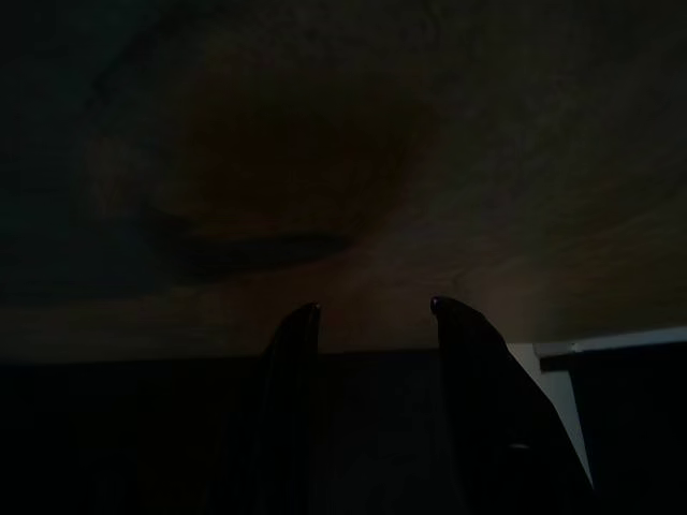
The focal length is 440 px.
(1) Compare the depth of the point at (537,268) and the point at (140,278); which is closer to the camera?
Solution: point at (140,278)
(2) How far into the scene is the point at (576,253), counting from the camera? I need it in meters. No need to be exact.
Solution: 0.15
(3) Tell me if the point at (92,263) is beyond 0.21 meters from the camera. True or false?
Solution: false
(4) How far does the point at (465,130) lie from the point of view of this shot? I need it in meters. No need to be exact.
Solution: 0.08
